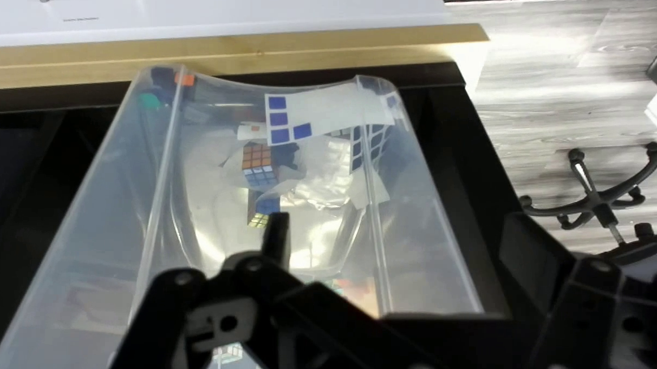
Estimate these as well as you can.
is point (535,50) further away than 80 centimeters from cam
Write 1 for yes and 0 for no.
Answer:
1
Can you tell if point (486,237) is more than 10 centimeters away from the camera? Write 1 for yes and 0 for no.
Answer:
1
depth from camera for point (524,37)
Answer in centimeters.
Answer:
141
Work out how far point (568,210) is from the camera's viewpoint. Answer in centimeters.
Answer:
200
How far away from the viewer does point (123,347) sit? Answer in centimeters.
Answer:
8
